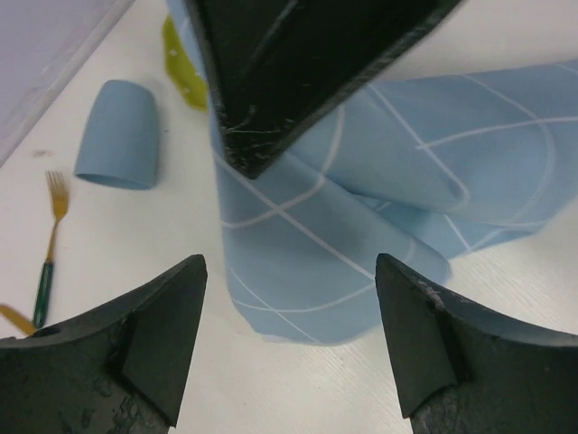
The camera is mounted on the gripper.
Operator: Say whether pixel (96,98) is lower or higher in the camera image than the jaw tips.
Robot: higher
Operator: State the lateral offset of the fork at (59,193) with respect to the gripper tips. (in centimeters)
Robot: left: 29.0
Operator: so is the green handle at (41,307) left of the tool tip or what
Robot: yes
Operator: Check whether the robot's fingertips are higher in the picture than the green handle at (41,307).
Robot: yes
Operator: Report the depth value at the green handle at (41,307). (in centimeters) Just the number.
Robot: 42.5
